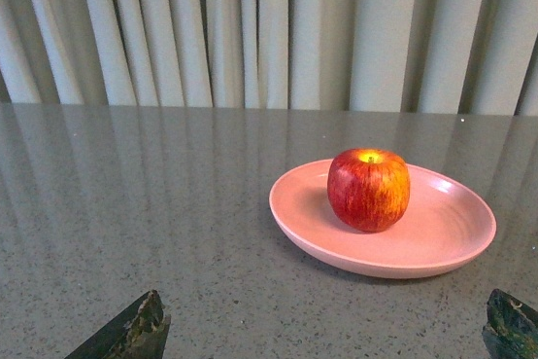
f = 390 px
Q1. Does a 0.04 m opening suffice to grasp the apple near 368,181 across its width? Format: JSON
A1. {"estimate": false}

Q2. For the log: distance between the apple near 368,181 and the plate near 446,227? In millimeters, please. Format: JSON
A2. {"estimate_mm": 94}

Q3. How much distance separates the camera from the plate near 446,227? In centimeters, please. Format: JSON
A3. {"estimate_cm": 34.6}

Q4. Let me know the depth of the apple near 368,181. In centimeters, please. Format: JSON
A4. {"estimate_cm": 30.9}

